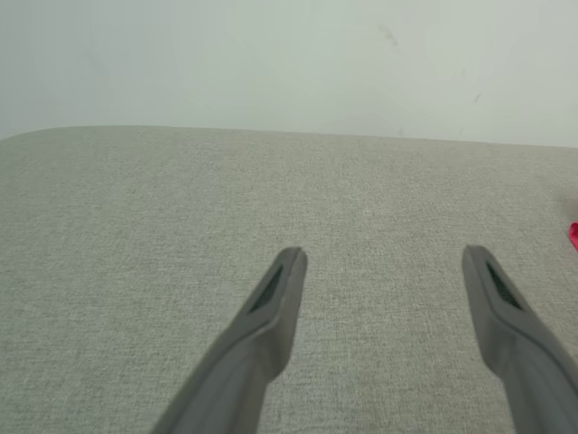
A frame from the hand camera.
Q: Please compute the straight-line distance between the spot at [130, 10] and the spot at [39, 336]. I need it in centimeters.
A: about 50 centimeters
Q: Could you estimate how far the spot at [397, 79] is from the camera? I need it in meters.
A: about 0.59 meters
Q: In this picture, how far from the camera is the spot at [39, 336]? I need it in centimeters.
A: about 22 centimeters
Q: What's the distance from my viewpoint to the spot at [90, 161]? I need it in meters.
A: about 0.38 meters
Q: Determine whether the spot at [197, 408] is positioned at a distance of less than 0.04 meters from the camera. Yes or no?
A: no
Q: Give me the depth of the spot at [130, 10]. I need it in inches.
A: about 23 inches
